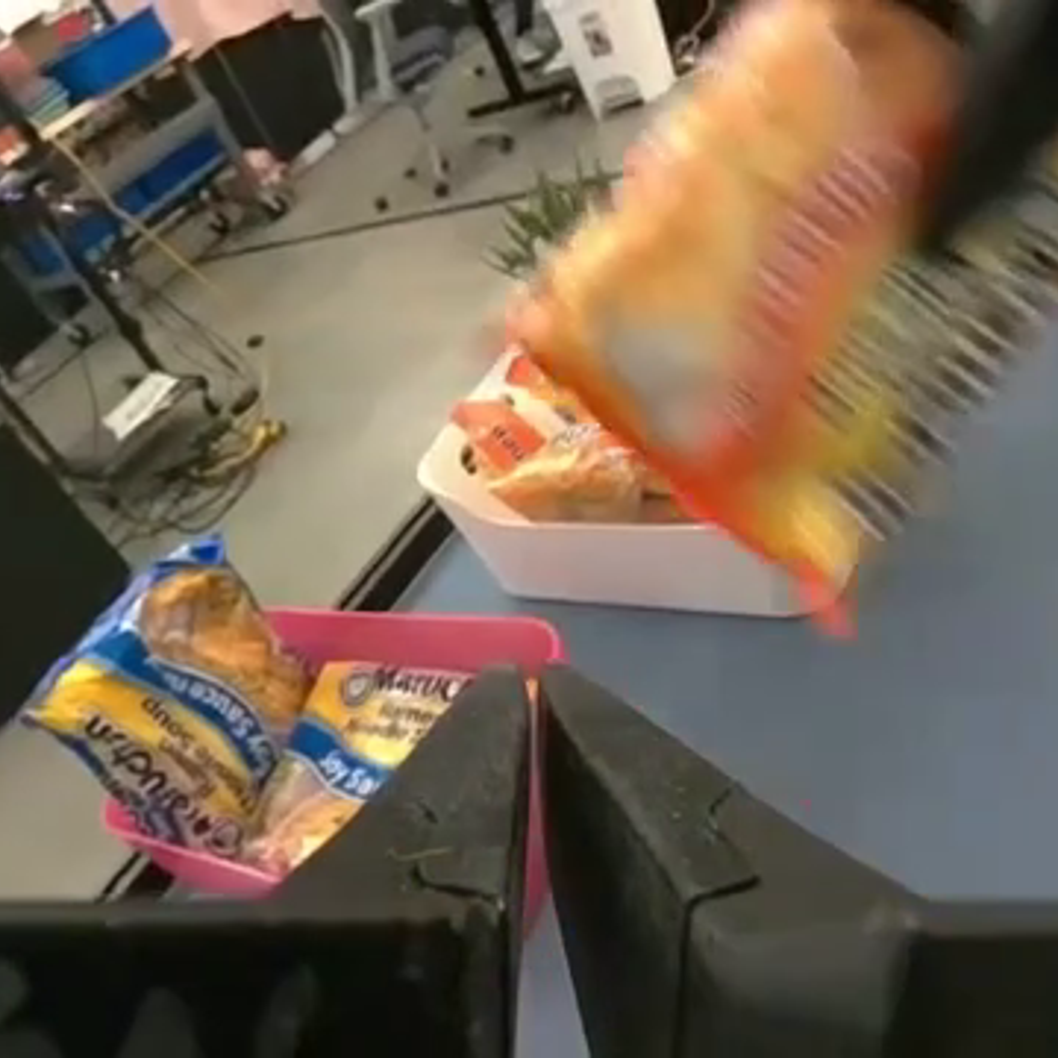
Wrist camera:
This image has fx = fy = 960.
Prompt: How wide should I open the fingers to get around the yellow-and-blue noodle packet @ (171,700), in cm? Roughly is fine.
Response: 10 centimetres

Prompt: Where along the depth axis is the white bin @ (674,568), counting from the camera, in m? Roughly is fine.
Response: 0.41 metres

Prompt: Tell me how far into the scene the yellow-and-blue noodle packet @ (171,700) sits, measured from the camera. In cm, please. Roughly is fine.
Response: 40 centimetres

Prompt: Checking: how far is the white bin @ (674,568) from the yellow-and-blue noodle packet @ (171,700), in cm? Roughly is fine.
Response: 22 centimetres

